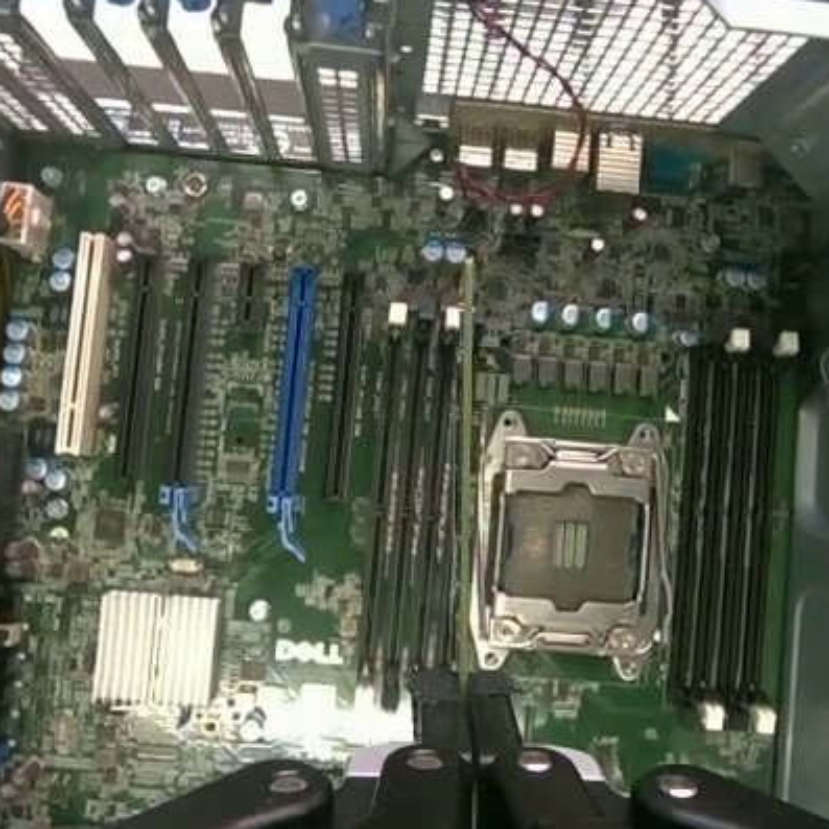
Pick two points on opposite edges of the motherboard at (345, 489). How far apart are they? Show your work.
Actual span ≈ 30.7 cm
Endpoints: (24, 497), (790, 479)
Span in the image = sqrt((790 - 24)^2 + (497 - 479)^2) = 766 px
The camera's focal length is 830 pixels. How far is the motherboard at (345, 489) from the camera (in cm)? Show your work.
Depth = focal length * actual span / span in the image = 830 * 30.7 / 766 = 33.3 cm
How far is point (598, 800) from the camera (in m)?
0.095
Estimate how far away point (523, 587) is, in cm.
32.7
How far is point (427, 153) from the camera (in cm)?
33.8
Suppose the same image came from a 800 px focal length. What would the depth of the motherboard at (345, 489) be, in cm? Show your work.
Depth = focal length * actual span / span in the image = 800 * 30.7 / 766 = 32.1 cm
